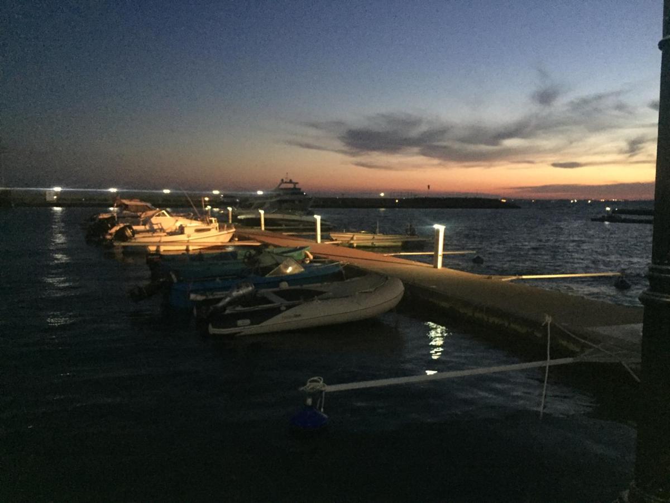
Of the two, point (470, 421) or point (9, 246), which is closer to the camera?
point (470, 421)

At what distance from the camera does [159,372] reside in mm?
8781

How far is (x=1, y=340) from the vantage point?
1086 centimetres

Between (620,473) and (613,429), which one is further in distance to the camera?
(613,429)

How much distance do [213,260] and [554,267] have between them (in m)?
20.4

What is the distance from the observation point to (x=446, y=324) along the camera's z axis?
11.6 metres

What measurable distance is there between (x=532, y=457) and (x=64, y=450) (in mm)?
5608

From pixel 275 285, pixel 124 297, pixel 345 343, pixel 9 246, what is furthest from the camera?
pixel 9 246

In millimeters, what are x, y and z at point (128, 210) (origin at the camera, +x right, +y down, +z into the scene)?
(-17345, -3441, 40406)

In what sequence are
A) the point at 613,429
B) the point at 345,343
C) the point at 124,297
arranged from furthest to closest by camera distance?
1. the point at 124,297
2. the point at 345,343
3. the point at 613,429

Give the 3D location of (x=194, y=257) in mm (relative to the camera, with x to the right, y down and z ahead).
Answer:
(-4969, 207, 16984)

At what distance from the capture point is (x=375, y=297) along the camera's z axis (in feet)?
37.3

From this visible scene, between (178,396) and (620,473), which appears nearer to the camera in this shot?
(620,473)

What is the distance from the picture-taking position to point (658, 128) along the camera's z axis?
2.13m

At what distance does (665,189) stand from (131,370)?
29.2 feet

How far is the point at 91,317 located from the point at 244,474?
9354mm

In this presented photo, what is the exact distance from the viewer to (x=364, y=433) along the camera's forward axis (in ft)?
20.5

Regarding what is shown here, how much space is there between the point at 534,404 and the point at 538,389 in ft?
2.24

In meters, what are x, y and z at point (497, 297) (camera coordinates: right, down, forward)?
(3.96, 1.12, 11.77)

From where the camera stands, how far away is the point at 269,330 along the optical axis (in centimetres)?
1065

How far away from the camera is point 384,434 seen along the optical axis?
20.4 ft

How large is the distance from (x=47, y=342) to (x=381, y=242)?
2260 cm

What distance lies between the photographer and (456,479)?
5.20m
